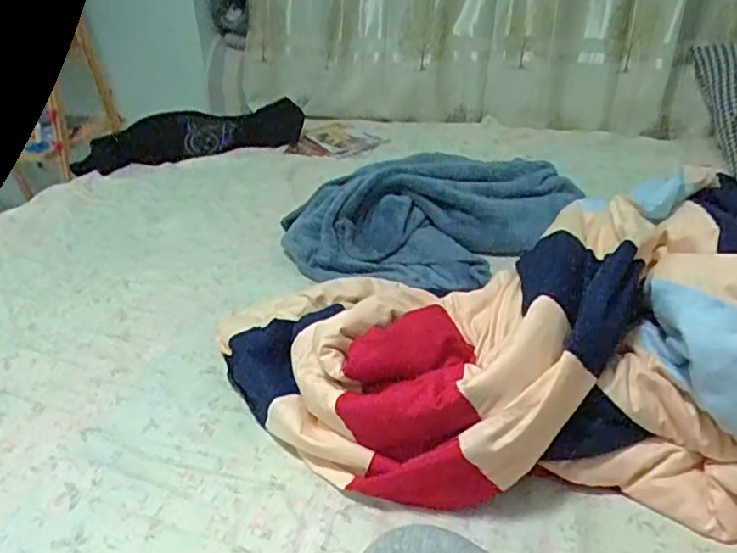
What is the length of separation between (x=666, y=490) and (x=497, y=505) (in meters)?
0.172

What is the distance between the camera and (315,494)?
65.1cm

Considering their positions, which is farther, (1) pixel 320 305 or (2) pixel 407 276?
(2) pixel 407 276

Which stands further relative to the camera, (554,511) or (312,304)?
(312,304)

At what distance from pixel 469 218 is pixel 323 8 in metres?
0.907

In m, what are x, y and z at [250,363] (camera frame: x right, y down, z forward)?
(-0.154, 0.113, 0.785)

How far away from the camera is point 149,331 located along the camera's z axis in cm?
92.0

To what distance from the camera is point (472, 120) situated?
1.751 m

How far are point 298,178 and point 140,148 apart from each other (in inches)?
18.88

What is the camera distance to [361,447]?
2.097 feet

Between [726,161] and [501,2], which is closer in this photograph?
[726,161]

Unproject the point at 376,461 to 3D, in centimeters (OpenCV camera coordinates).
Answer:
(0.8, 19.2, 62.4)

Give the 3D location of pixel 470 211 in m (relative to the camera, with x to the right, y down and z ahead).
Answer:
(0.182, -0.116, 1.073)

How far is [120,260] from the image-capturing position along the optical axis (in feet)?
3.674

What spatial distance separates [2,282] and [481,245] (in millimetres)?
831

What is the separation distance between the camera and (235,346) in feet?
2.684

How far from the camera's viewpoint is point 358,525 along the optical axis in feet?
2.044

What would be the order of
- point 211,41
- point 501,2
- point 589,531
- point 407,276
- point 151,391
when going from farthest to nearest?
point 211,41 > point 501,2 > point 407,276 > point 151,391 > point 589,531

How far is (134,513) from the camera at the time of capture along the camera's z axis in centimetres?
63.2

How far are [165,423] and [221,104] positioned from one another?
1.428 metres

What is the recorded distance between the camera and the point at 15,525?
0.627 meters

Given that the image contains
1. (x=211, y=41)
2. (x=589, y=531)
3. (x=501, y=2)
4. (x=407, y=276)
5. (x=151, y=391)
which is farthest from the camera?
(x=211, y=41)

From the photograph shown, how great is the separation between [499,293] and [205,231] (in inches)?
27.81
